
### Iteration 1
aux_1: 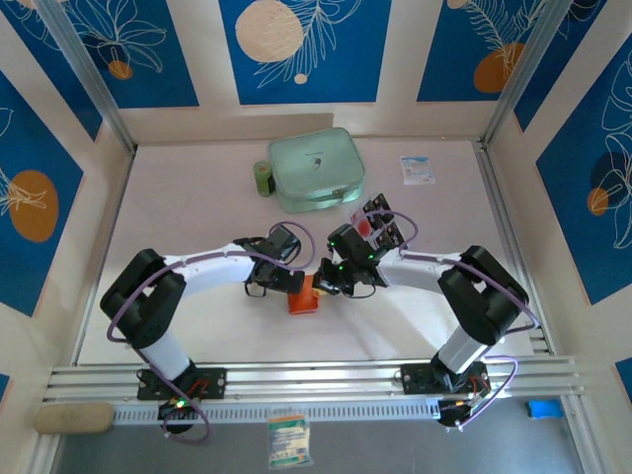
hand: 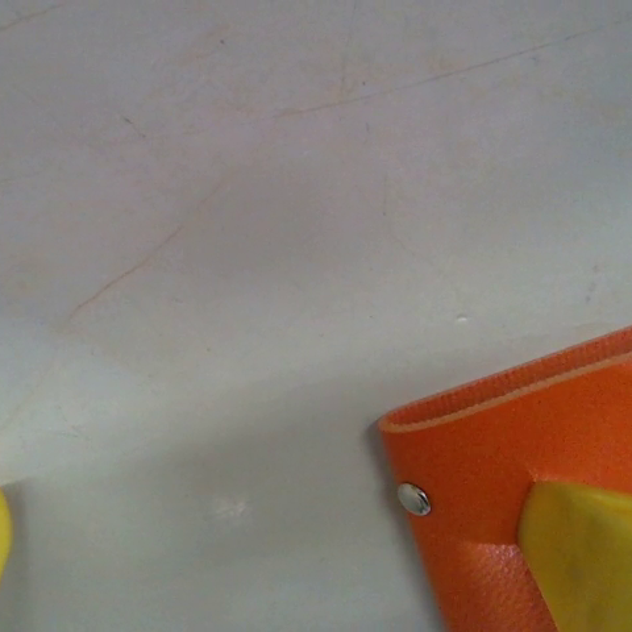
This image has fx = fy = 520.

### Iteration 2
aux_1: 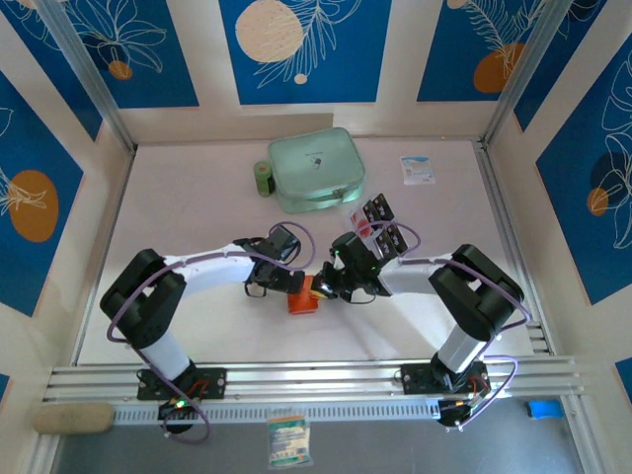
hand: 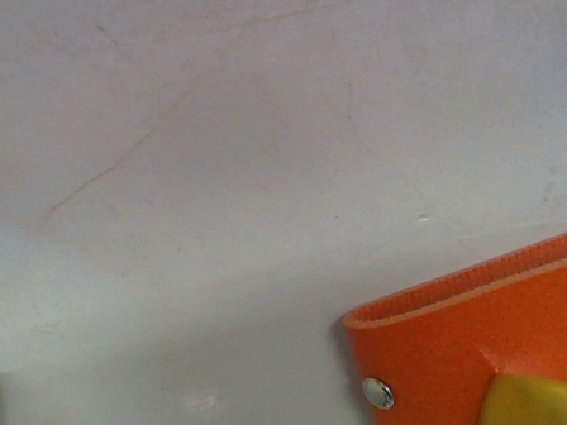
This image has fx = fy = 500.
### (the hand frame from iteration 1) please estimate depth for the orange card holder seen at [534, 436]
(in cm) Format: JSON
{"value_cm": 8.6}

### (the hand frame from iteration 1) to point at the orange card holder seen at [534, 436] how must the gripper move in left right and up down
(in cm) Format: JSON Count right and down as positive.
{"right_cm": 4.5, "down_cm": -1.6}

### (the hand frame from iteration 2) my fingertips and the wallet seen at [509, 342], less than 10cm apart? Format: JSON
{"value": true}

